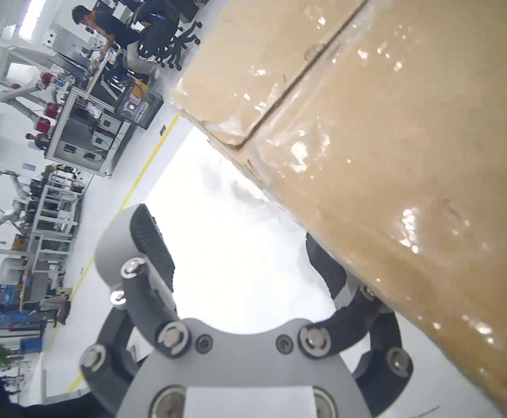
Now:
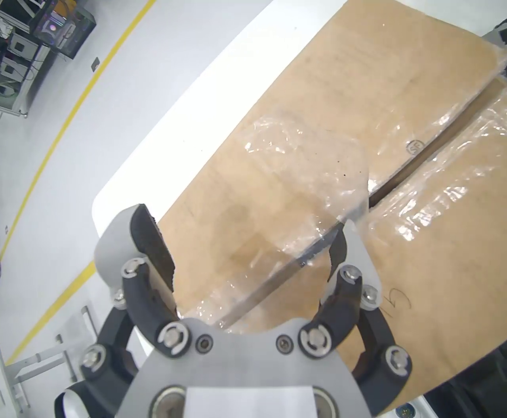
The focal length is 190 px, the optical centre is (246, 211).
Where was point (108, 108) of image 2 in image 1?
[170, 160]
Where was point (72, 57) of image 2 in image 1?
[146, 128]
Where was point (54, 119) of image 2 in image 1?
[130, 176]
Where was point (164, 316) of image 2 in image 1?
on the gripper
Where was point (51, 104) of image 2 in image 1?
[129, 165]
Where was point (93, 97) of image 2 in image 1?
[160, 154]
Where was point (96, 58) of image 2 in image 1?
[163, 126]
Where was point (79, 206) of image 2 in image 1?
hidden
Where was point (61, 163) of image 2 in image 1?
hidden
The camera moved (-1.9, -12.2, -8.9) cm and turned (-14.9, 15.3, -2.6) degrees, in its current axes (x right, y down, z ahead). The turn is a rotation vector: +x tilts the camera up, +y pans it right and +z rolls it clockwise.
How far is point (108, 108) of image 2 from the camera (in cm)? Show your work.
Same point in image 1: (170, 160)
Lens distortion: too large to triangulate
Depth ≈ 150.8 cm
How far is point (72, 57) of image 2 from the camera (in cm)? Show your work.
Same point in image 1: (146, 128)
Lens distortion: too large to triangulate
Depth ≈ 180.2 cm
